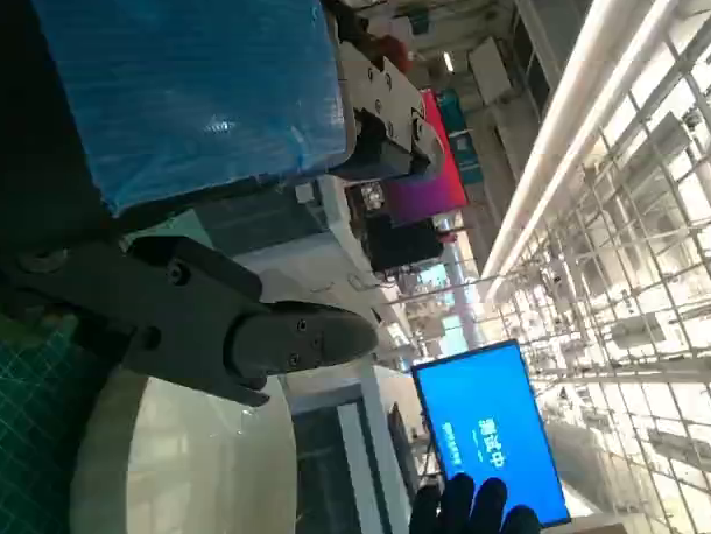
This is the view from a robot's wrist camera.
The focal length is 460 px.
can see the plate - 1
point column 656, row 262 depth from viewpoint - 3.96 m
